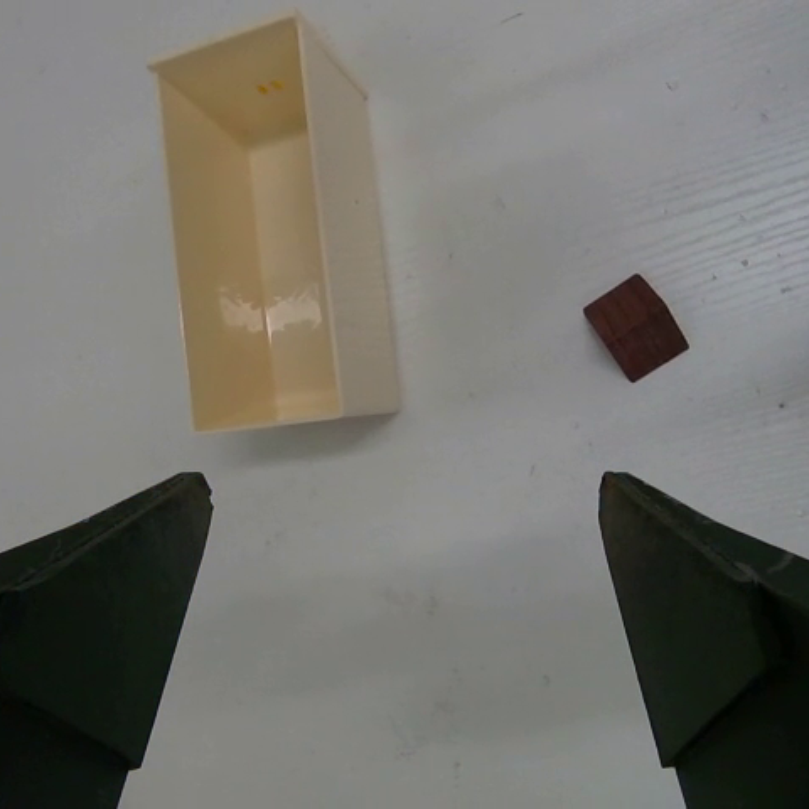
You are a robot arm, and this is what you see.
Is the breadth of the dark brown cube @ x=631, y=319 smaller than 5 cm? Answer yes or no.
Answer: yes
